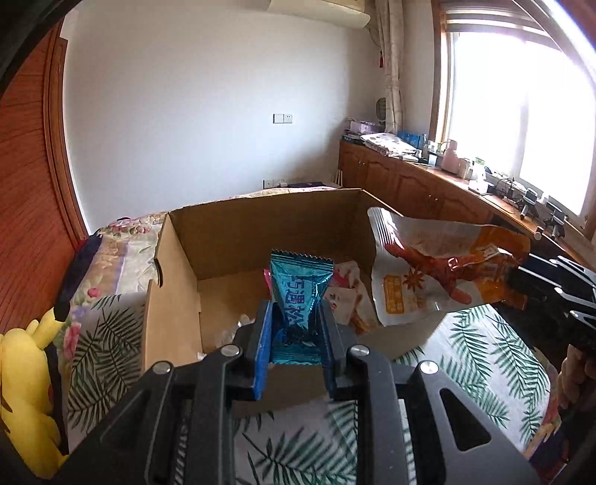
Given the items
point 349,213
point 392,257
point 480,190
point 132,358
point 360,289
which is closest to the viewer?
point 392,257

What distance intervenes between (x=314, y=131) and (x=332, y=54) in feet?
2.537

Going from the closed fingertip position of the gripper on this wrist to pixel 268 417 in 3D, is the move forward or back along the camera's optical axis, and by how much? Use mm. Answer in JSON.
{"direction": "forward", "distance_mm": 50}

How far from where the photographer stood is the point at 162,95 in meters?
1.176

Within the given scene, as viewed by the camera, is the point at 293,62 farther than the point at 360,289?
Yes

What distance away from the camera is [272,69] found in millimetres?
1384

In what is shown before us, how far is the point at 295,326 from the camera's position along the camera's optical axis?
4.63 inches

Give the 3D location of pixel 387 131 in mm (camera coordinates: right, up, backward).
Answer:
(768, 978, -1638)

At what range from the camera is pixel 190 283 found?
0.284m

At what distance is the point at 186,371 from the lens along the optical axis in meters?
0.072

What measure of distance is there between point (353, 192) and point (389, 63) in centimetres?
184.8

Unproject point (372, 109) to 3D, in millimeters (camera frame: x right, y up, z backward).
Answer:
(737, 1332, -1840)

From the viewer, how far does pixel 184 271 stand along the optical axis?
27.1cm

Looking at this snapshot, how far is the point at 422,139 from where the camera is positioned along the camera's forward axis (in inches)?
56.15

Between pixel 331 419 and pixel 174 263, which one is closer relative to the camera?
pixel 331 419

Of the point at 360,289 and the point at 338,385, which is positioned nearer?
the point at 338,385

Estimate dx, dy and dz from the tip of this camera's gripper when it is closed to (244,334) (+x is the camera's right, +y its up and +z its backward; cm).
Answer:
(-2.4, -0.6, 2.9)

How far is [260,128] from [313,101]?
1.664 feet

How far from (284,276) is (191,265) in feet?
0.790

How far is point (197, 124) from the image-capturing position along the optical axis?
4.689 ft

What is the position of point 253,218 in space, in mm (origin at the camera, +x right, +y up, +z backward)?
(-59, 41, -315)

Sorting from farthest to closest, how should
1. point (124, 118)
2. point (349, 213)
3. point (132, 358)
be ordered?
point (124, 118)
point (349, 213)
point (132, 358)

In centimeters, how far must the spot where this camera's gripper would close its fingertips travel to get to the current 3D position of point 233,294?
21.8

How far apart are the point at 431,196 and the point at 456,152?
0.403m

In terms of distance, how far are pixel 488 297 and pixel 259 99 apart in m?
1.872

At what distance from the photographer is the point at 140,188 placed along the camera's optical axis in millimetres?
1486

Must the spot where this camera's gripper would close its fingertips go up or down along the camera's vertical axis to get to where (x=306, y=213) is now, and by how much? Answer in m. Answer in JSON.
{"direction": "up", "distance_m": 0.087}
